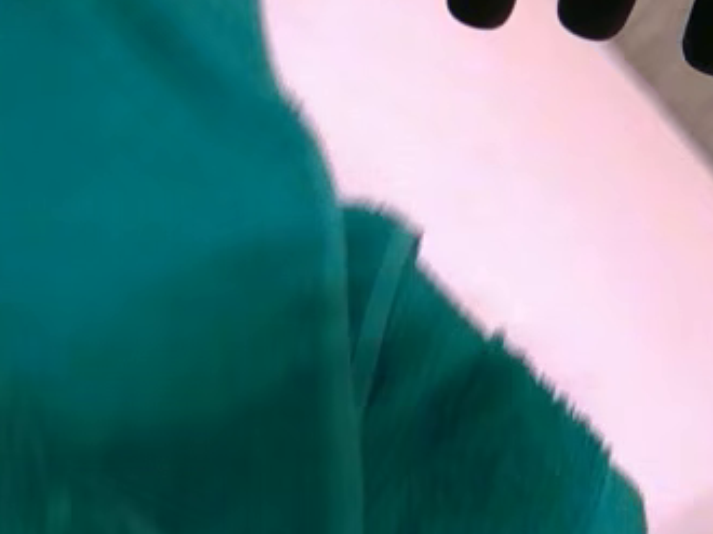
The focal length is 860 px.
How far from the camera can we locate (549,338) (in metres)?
0.36

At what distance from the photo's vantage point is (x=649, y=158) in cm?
50.6

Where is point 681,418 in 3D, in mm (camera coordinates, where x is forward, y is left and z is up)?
(367, -140, -65)

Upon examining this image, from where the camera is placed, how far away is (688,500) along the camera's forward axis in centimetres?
33.5

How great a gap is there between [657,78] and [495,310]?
31.1cm

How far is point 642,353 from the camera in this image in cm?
38.3

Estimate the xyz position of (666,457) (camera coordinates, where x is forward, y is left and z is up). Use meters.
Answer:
(0.346, -0.126, -0.078)

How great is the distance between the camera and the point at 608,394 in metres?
0.35

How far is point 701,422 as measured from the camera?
0.37 meters

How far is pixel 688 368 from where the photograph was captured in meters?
0.39

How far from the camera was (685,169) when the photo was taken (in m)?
0.52

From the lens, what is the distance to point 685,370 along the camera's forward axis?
0.39 m

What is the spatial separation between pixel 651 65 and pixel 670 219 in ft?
0.54

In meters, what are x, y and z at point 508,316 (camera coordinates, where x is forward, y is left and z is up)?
(0.354, -0.063, -0.021)
